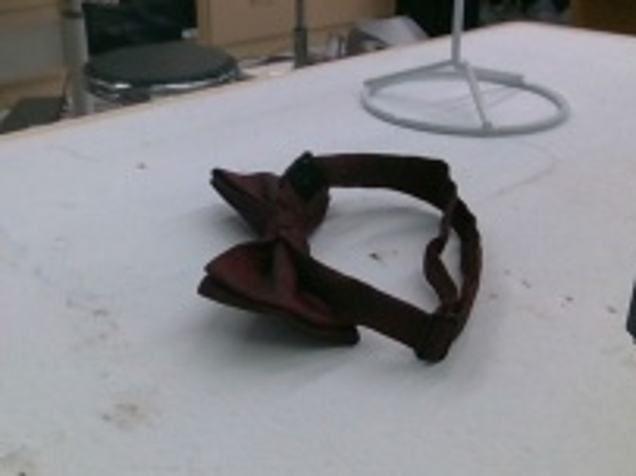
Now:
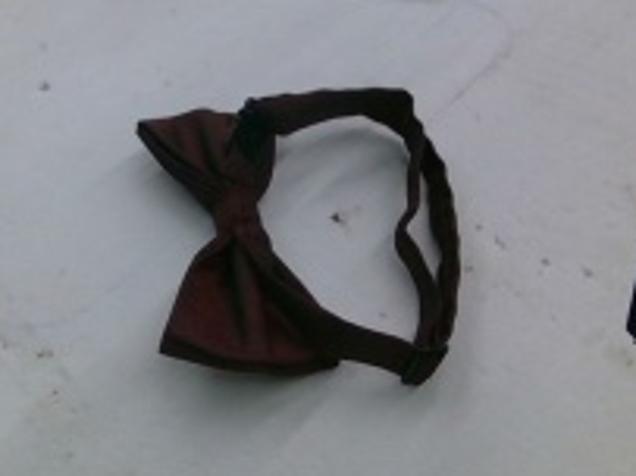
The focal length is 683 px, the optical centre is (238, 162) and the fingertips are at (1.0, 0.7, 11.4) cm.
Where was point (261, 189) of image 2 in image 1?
[310, 227]
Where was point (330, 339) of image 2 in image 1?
[350, 304]
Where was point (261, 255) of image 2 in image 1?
[300, 247]
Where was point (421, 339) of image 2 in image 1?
[436, 313]
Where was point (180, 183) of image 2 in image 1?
[239, 213]
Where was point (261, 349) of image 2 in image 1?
[286, 298]
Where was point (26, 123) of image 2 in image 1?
[121, 185]
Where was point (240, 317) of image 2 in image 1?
[272, 281]
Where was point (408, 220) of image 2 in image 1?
[439, 249]
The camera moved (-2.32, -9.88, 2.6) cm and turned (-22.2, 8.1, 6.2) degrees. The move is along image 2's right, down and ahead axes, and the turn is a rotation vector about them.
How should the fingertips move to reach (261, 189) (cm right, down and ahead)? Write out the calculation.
In image 1: (310, 227)
Lens distortion: small
Corrected for the turn = (310, 227) rotated by (22.2, -8.1, -6.2) degrees = (205, -47)
Disparity in y = -47 - 189 = -236 px
Pixels from centre = -47 - 162 = -209 px
Depth = (focal length * move down - pixels from centre * move ahead) / disparity = (683 * (-9.88) - (-209) * 2.6) / (-236) = (-6748.04 - (-543.4)) / (-236) = -6204.64 / (-236) = 26.3 cm
Right of the camera = (x - centre x) * depth / focal length = (261 - 238) * 26.3 / 683 = 0.9 cm
Down from the camera = (y - centre y) * depth / focal length = (189 - 162) * 26.3 / 683 = 1.0 cm
Offset = (right, down, depth) - fingertips = (0.9, 1.0, 26.3) - (1.0, 0.7, 11.4) = (-0.1, 0.3, 14.9) cm
Would the fingertips close on that exact spot? no
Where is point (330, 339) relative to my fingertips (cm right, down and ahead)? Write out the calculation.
In image 1: (350, 304)
Lens distortion: small
Corrected for the turn = (350, 304) rotated by (22.2, -8.1, -6.2) degrees = (251, 28)
Disparity in y = 28 - 339 = -311 px
Pixels from centre = 28 - 162 = -134 px
Depth = (focal length * move down - pixels from centre * move ahead) / disparity = (683 * (-9.88) - (-134) * 2.6) / (-311) = (-6748.04 - (-348.4)) / (-311) = -6399.64 / (-311) = 20.6 cm
Right of the camera = (x - centre x) * depth / focal length = (330 - 238) * 20.6 / 683 = 2.8 cm
Down from the camera = (y - centre y) * depth / focal length = (339 - 162) * 20.6 / 683 = 5.3 cm
Offset = (right, down, depth) - fingertips = (2.8, 5.3, 20.6) - (1.0, 0.7, 11.4) = (1.8, 4.6, 9.2) cm
Would the fingertips close on that exact spot? no
